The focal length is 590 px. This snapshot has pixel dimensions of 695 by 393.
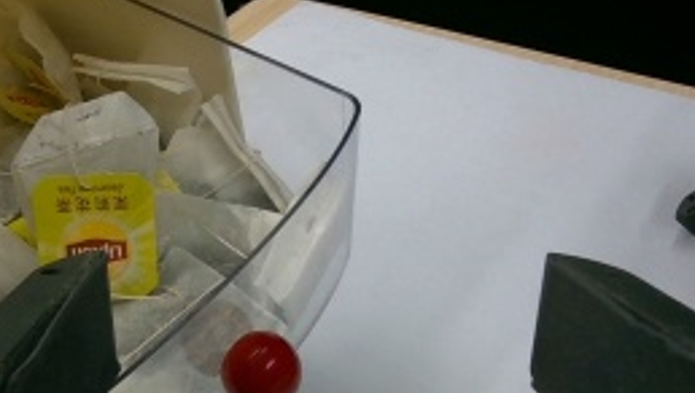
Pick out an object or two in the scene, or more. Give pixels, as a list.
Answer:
- small red knob (259, 370)
- yellow label (92, 224)

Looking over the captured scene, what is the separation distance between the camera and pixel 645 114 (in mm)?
393

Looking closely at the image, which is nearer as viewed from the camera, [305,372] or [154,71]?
[154,71]

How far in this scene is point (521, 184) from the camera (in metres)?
0.353

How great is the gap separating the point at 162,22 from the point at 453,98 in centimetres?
27.6

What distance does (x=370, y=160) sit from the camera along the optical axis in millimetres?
376

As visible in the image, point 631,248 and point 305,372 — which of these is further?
point 631,248

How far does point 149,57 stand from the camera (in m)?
0.186

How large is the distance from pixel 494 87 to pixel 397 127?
3.09 inches

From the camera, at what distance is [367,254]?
0.320 metres

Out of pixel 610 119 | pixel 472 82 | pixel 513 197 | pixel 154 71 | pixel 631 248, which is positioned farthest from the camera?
pixel 472 82

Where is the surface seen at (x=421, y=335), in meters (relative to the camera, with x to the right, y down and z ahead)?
(0.035, 0.067, 0.281)

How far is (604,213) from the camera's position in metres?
0.333

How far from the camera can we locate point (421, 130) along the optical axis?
0.395m

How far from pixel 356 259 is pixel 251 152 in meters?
0.143

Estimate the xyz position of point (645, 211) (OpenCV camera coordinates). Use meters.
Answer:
(0.158, 0.009, 0.333)

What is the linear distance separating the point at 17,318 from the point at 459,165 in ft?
1.047

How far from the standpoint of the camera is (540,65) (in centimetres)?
44.1
